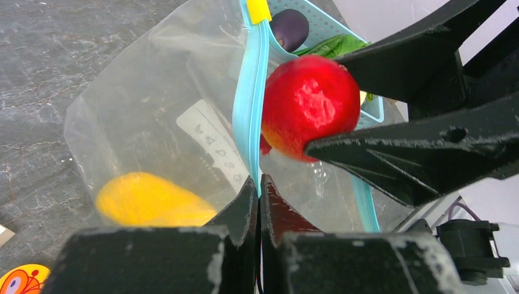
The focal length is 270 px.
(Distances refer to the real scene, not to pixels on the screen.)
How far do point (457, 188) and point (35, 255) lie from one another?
347mm

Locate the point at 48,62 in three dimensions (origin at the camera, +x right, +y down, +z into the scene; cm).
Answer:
(-26.4, -10.5, 32.1)

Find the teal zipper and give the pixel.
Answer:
(248, 104)

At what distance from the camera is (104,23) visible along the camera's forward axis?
1.238ft

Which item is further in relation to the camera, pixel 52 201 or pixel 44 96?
pixel 44 96

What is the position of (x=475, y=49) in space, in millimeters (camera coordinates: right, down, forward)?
(454, -211, 561)

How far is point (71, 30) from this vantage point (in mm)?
350

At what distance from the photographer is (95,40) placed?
0.361 meters

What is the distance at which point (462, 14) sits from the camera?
153 millimetres

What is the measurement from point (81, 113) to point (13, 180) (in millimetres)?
97

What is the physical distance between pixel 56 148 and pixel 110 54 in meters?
0.149

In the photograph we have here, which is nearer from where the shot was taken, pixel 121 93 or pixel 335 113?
pixel 335 113

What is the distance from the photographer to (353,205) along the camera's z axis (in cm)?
47.7

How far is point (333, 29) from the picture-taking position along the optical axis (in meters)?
0.552

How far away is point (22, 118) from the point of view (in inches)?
11.26

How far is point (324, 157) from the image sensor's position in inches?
6.66

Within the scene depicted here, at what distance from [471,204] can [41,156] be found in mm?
862

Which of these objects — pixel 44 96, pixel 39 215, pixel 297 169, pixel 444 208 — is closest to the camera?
pixel 39 215

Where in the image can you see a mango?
(153,199)
